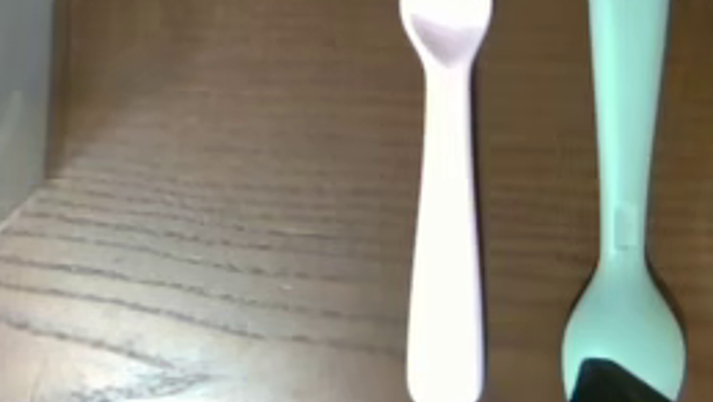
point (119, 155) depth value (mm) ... 267
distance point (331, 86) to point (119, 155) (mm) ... 68
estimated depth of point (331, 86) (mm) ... 263
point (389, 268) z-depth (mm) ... 275
